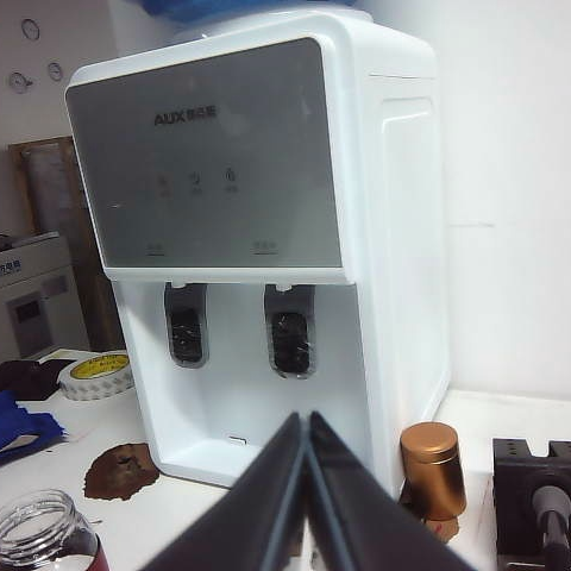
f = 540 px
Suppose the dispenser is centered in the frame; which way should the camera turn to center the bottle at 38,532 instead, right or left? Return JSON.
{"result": "left"}
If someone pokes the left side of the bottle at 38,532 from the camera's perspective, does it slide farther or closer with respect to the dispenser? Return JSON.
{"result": "closer"}
